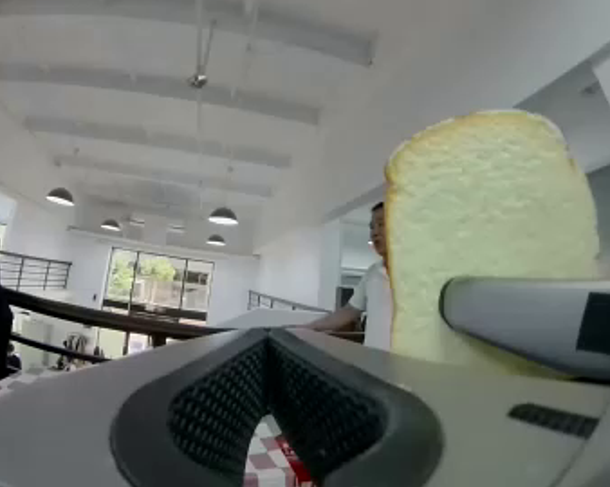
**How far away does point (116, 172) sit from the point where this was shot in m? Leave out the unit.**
4.07

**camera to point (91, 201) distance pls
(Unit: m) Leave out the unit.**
4.75

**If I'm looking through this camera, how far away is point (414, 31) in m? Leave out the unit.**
1.64

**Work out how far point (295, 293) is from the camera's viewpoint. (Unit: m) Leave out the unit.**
4.11

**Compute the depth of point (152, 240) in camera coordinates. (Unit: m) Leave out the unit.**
5.20

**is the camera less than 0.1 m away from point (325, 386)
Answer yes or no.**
yes

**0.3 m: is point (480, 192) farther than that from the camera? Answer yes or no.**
no

